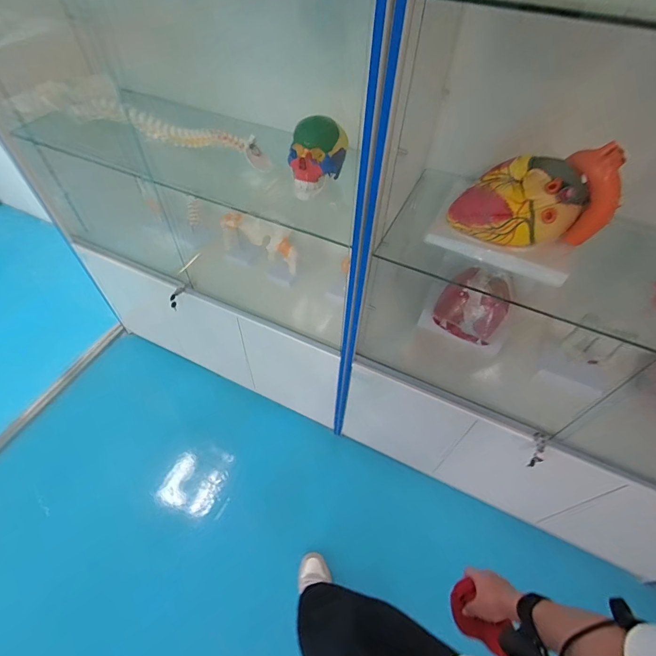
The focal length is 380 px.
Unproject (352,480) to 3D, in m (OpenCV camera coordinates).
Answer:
(0.096, 0.614, 1.524)

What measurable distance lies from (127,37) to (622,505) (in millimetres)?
2000

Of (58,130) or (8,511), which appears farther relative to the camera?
(8,511)

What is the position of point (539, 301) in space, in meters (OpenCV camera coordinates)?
(0.538, -0.068, 0.979)

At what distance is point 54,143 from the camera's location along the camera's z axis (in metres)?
1.187

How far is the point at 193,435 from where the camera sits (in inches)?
67.36

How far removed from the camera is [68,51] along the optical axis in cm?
113.1

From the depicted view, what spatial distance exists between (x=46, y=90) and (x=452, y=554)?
204.2cm

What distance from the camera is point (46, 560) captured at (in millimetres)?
1525

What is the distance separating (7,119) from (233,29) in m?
0.724

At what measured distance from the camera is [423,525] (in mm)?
1436

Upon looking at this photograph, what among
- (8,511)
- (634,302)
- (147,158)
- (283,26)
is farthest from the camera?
(8,511)

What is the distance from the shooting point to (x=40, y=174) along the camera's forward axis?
1.218 m

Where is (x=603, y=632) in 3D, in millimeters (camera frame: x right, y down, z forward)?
(306, 339, 430)

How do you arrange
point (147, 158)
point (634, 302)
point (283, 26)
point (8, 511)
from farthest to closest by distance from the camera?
point (8, 511) > point (147, 158) > point (283, 26) > point (634, 302)

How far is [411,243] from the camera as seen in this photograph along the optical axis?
1.075 metres

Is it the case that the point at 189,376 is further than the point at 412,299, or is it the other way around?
the point at 189,376

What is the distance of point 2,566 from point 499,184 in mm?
2183

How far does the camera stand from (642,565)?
1232mm

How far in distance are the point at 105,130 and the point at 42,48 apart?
0.244 m

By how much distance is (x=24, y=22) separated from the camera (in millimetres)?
1027

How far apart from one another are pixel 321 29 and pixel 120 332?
5.073ft

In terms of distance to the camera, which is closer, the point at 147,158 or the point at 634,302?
the point at 634,302
